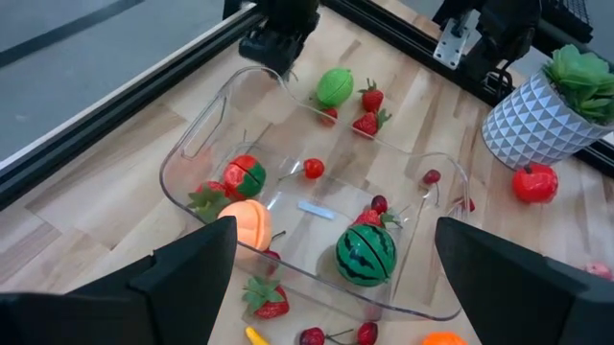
Query: Not the length, the width: how wide is the small watermelon? Answer in a sentence.
Result: To grasp the small watermelon, the gripper must open about 2.3 inches.
Query: How far is the dark frame rail at pixel (115,104) away from the small watermelon at pixel (365,254)? Answer in a sentence.
Result: The dark frame rail and the small watermelon are 12.4 inches apart.
Query: How far does the camera sit from the red-green apple? Answer in a sentence.
Result: The depth at the red-green apple is 12.2 inches.
Query: how far the peach-coloured fruit at pixel (247,220) from the red-green apple at pixel (244,176)
Answer in a sentence.
Result: The distance from the peach-coloured fruit to the red-green apple is 1.9 inches.
